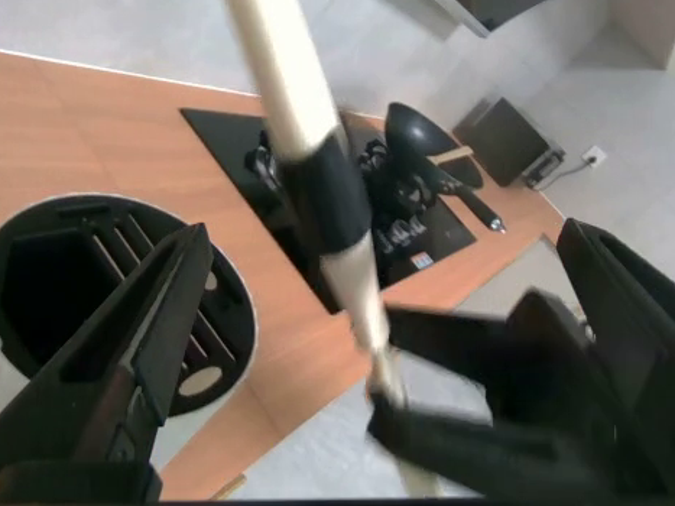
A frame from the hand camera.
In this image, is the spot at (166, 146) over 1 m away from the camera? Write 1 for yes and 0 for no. 0
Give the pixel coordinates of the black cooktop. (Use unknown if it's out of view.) (239, 136)
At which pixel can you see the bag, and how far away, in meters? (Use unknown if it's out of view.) unknown
